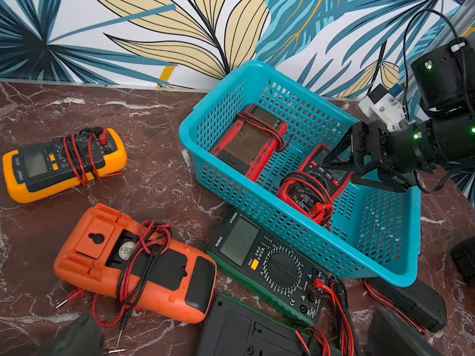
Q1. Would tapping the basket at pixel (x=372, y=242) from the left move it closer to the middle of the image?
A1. no

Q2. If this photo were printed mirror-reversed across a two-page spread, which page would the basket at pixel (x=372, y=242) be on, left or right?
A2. left

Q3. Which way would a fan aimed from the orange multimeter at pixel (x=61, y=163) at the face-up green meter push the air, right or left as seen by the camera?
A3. right

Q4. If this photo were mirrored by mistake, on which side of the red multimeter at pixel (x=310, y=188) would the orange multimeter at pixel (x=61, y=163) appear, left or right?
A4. right

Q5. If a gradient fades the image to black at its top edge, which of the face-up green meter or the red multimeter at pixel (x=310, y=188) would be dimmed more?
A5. the red multimeter

